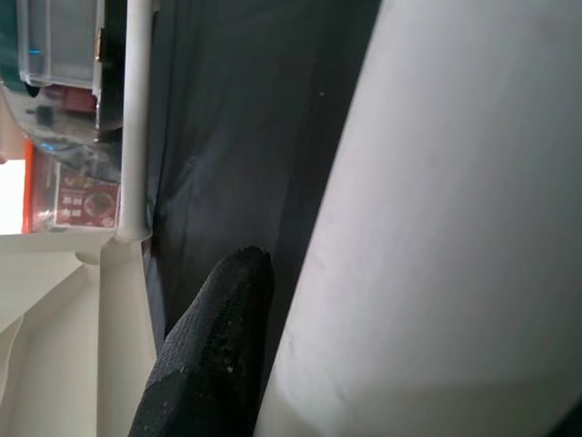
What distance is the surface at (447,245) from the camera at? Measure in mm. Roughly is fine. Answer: 50 mm
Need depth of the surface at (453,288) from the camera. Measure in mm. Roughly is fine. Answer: 49 mm
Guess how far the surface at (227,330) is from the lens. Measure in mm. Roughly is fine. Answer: 64 mm
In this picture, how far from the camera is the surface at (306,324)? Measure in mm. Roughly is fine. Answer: 59 mm
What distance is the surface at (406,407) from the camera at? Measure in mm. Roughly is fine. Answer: 57 mm
